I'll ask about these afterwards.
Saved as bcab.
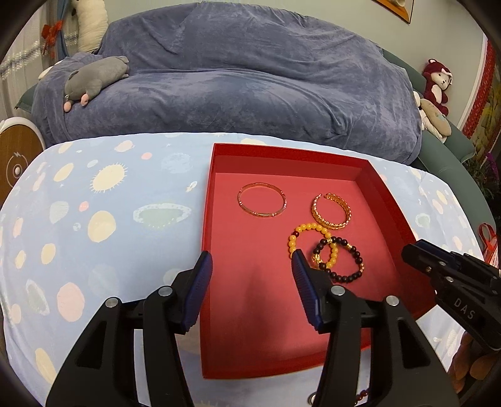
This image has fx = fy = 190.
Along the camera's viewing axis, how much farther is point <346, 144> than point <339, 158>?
522 millimeters

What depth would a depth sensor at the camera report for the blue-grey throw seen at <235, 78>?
730 millimeters

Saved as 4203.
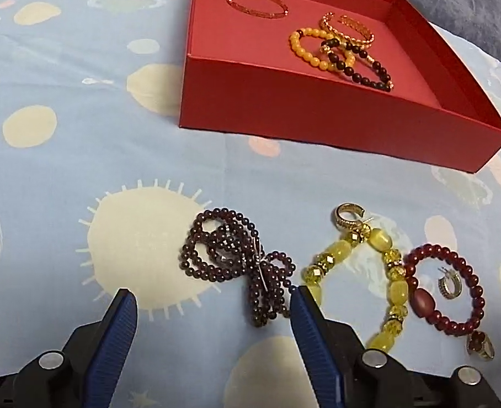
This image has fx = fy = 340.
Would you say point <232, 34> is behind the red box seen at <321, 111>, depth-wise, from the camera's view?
yes

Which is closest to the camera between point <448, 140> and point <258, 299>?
point <258, 299>

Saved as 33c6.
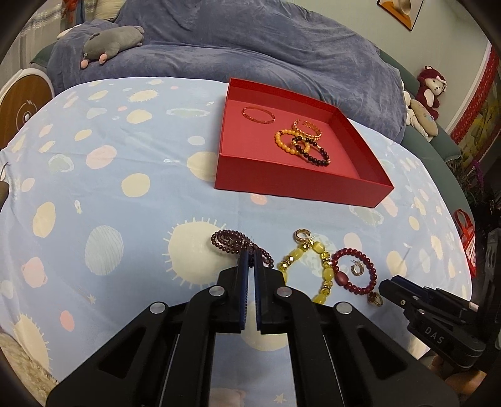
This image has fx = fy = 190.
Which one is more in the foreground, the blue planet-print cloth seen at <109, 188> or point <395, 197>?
the blue planet-print cloth seen at <109, 188>

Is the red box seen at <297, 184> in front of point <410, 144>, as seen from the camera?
yes

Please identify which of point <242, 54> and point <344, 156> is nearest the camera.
point <344, 156>

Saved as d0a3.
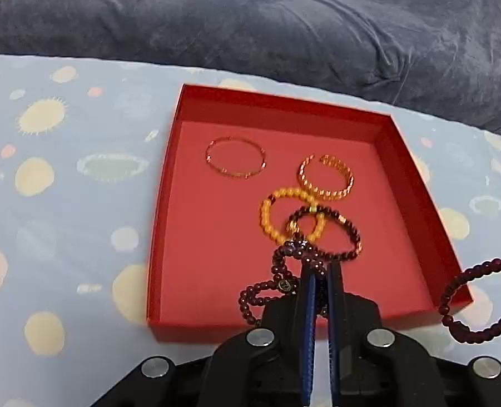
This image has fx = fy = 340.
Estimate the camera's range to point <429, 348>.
247 millimeters

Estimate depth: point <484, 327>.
264 millimeters

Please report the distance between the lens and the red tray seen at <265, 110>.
361 millimeters

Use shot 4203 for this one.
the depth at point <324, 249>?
168 millimeters

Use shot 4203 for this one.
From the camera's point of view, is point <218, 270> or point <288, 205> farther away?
point <288, 205>

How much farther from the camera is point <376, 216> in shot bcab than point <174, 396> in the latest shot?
174 millimeters

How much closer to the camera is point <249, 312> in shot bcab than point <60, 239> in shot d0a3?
103 millimeters

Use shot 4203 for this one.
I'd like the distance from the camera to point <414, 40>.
312 millimeters

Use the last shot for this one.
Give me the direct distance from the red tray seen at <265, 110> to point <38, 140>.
255 millimeters

